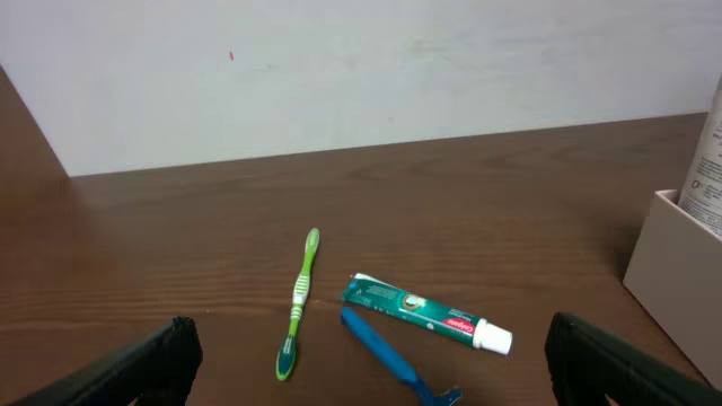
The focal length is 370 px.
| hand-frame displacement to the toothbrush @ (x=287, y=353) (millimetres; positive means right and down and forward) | [-57, 150, 126] |
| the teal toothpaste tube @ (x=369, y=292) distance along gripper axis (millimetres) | 179 |
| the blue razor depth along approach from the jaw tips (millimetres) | 138 |
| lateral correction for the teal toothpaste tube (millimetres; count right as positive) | 5 |
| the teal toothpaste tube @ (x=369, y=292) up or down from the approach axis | down |
